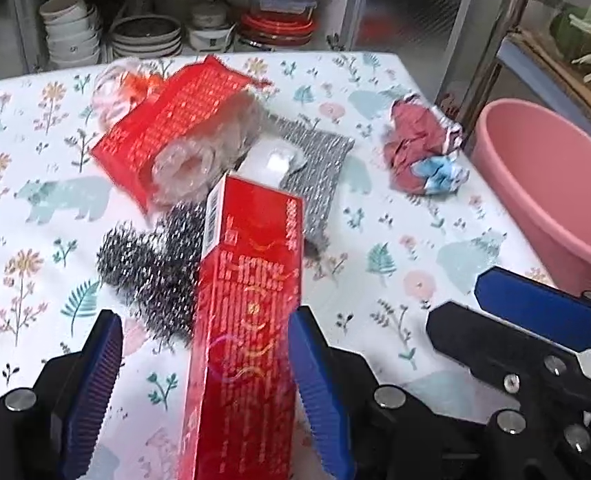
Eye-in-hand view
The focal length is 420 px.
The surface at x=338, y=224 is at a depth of 27 cm.
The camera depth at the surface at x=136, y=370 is 19 cm.
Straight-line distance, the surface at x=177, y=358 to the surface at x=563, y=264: 31 cm.
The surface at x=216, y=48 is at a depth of 111 cm.
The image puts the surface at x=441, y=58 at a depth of 69 cm.
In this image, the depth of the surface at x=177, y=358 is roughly 19 cm.
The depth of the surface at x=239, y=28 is 103 cm.
